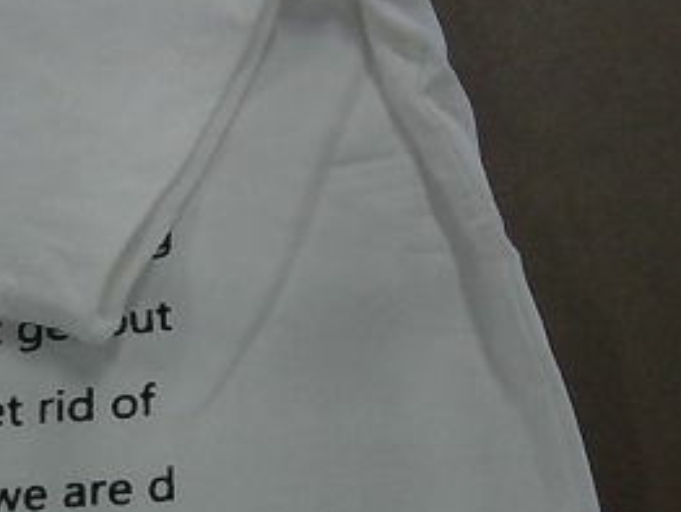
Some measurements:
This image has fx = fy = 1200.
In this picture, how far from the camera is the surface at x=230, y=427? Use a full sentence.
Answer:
Relative to the camera, the surface at x=230, y=427 sits at a depth of 30.2 cm.
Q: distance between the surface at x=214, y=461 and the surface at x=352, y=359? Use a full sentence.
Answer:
As the crow flies, the surface at x=214, y=461 to the surface at x=352, y=359 is 4.4 cm.
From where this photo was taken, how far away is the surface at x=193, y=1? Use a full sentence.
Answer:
The range from the camera to the surface at x=193, y=1 is 35.2 cm.
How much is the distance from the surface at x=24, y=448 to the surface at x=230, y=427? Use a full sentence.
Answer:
The Euclidean distance from the surface at x=24, y=448 to the surface at x=230, y=427 measures 5.2 cm.
